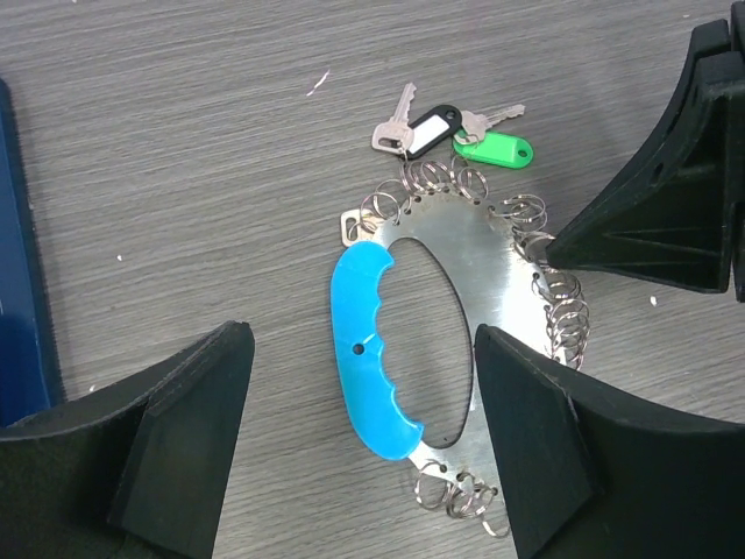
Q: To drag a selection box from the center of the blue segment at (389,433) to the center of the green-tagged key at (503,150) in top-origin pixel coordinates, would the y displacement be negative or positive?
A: Negative.
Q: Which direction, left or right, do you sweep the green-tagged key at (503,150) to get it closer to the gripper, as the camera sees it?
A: Left.
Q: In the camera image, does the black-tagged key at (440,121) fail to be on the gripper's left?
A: Yes.
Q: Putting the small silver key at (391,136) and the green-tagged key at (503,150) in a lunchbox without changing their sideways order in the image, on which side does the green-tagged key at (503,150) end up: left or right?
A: Right.
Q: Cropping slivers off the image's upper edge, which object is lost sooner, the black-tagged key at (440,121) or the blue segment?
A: The black-tagged key.
